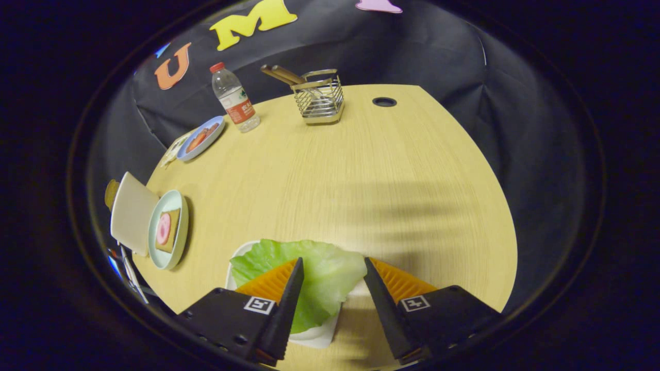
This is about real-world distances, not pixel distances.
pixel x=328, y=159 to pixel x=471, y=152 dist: 9.7 in
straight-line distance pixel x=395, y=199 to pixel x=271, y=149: 9.2 in
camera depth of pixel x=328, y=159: 9.4 in
